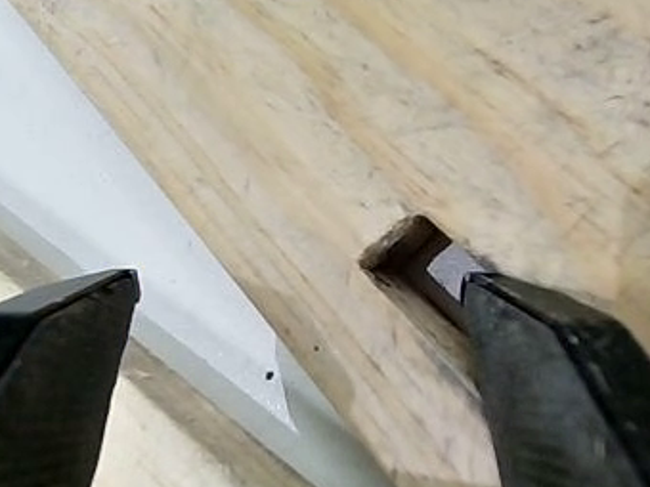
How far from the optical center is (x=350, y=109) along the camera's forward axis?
0.357ft

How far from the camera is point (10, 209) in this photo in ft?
0.471

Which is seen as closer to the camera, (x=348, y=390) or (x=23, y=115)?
(x=348, y=390)

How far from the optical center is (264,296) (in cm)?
10.7

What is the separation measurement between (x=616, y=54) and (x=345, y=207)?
0.051 m

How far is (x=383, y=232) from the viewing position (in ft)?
0.336

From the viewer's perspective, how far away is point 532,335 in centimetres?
7.3

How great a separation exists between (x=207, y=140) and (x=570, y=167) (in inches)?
2.67

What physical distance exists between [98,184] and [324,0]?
6.7 centimetres

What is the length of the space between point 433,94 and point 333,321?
0.145ft

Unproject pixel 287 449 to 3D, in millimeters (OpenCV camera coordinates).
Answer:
(-7, 39, 109)

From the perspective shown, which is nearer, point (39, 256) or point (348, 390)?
point (348, 390)

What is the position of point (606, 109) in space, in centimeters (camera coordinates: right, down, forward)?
(4.5, -2.1, 9.4)

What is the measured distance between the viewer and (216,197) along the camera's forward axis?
11.4 centimetres

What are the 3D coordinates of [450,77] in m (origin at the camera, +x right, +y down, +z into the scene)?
(0.022, -0.029, 0.104)

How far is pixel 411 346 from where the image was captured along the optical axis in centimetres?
9.6

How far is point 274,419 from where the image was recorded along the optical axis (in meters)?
0.111

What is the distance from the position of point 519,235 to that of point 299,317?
0.040 meters

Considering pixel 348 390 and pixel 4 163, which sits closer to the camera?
pixel 348 390

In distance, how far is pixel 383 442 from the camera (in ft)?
0.309

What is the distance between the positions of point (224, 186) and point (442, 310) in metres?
0.048
